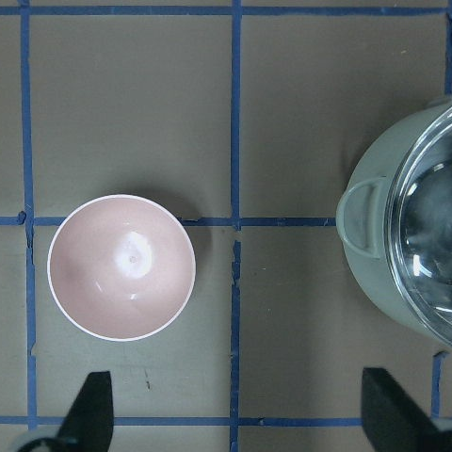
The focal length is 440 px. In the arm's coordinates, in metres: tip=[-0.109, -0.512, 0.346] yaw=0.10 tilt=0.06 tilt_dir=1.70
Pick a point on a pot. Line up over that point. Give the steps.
Pot: at (367, 245)
Where the gripper would land: (212, 263)
Gap right in the picture: about 0.142 m
Gap up in the picture: about 0.028 m
Picture right, in the arm's axes = (cos(yaw), sin(yaw)) = (cos(0.10), sin(0.10)) = (0.995, 0.100)
Picture up, in the arm's axes = (-sin(yaw), cos(yaw)) = (-0.100, 0.995)
Move = gap right * picture right + gap up * picture up = 0.142 * (0.995, 0.100) + 0.028 * (-0.100, 0.995) = (0.138, 0.042) m
Goal = tip + move = (-0.109, -0.512) + (0.138, 0.042) = (0.029, -0.470) m
Distance to move = sqrt(0.138^2 + 0.042^2) = 0.144 m
Lined up already (within 0.02 m)? 0.144 >= 0.02, so no
